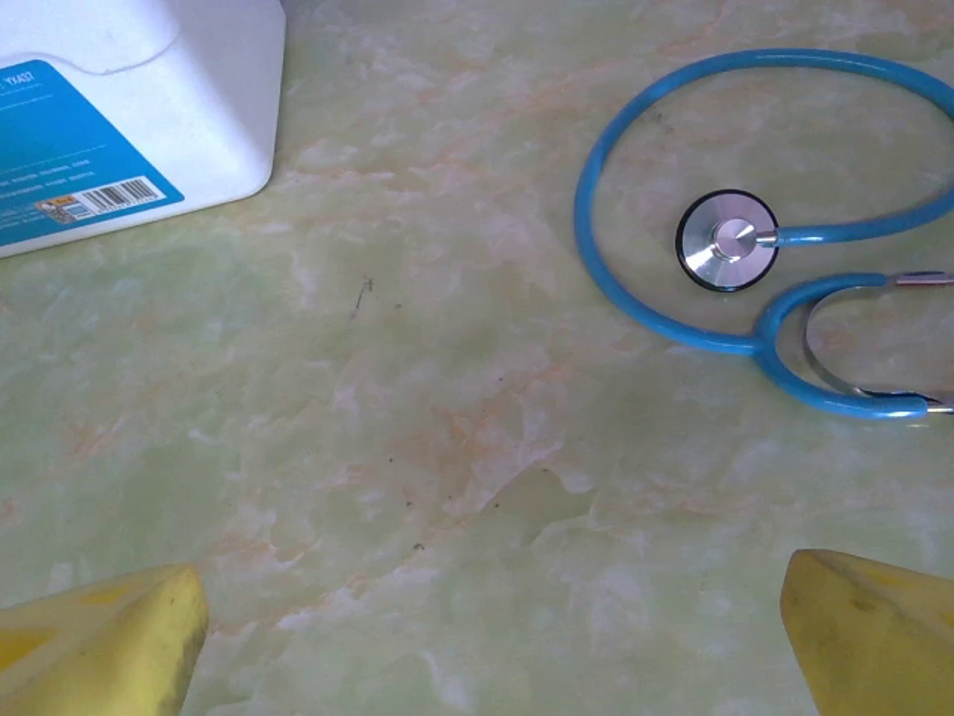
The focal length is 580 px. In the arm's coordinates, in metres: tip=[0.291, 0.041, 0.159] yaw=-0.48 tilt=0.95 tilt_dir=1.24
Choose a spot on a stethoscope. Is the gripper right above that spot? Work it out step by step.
Stethoscope: at (731, 237)
Where the gripper would land: (573, 636)
Error right in the picture ≈ 0.085 m
Error up in the picture ≈ 0.155 m
Picture right, in the arm's axes = (cos(yaw), sin(yaw)) = (cos(-0.48), sin(-0.48)) = (0.887, -0.462)
Picture up, in the arm's axes = (-sin(yaw), cos(yaw)) = (0.462, 0.887)
Move = error right * picture right + error up * picture up = 0.085 * (0.887, -0.462) + 0.155 * (0.462, 0.887) = (0.147, 0.098) m
Target = tip + move = (0.291, 0.041) + (0.147, 0.098) = (0.438, 0.139) m
Length of the move = sqrt(0.147^2 + 0.098^2) = 0.177 m
Lined up (within 0.02 m)? 0.177 >= 0.02, so no
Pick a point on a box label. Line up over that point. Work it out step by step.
Box label: at (70, 172)
Where the gripper would land: (573, 636)
Error right in the picture ≈ -0.248 m
Error up in the picture ≈ 0.233 m
Picture right, in the arm's axes = (cos(yaw), sin(yaw)) = (cos(-0.48), sin(-0.48)) = (0.887, -0.462)
Picture up, in the arm's axes = (-sin(yaw), cos(yaw)) = (0.462, 0.887)
Move = error right * picture right + error up * picture up = -0.248 * (0.887, -0.462) + 0.233 * (0.462, 0.887) = (-0.112, 0.321) m
Target = tip + move = (0.291, 0.041) + (-0.112, 0.321) = (0.179, 0.362) m
Length of the move = sqrt((-0.112)^2 + 0.321^2) = 0.340 m
Lined up before the move (within 0.02 m)? 0.340 >= 0.02, so no
